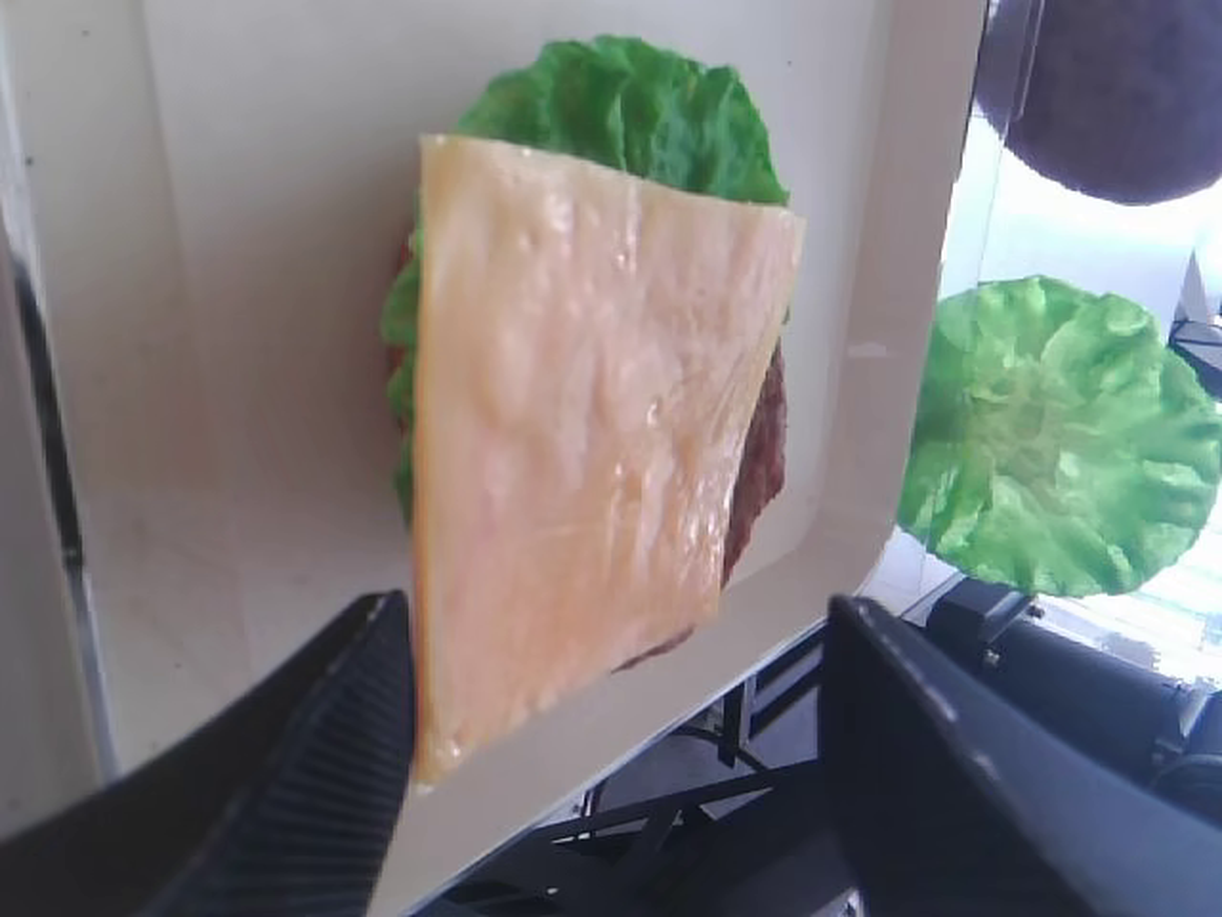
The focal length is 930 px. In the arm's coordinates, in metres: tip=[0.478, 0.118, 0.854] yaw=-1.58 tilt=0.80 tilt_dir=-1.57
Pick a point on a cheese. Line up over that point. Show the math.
Cheese: pixel (604, 306)
Going straight down, the gripper lands at: (516, 577)
Offset right in the image ~ 0.021 m
Offset up in the image ~ 0.035 m
Image right, in the arm's axes = (cos(yaw), sin(yaw)) = (cos(-1.58), sin(-1.58)) = (-0.009, -1.000)
Image up, in the arm's axes = (-sin(yaw), cos(yaw)) = (1.000, -0.009)
Move = offset right * image right + offset up * image up = 0.021 * (-0.009, -1.000) + 0.035 * (1.000, -0.009) = (0.035, -0.021) m
Target = tip + move = (0.478, 0.118) + (0.035, -0.021) = (0.513, 0.097) m
Length of the move = sqrt(0.035**2 + (-0.021)**2) = 0.041 m
Lined up to begin with (within 0.02 m)? 0.041 >= 0.02, so no
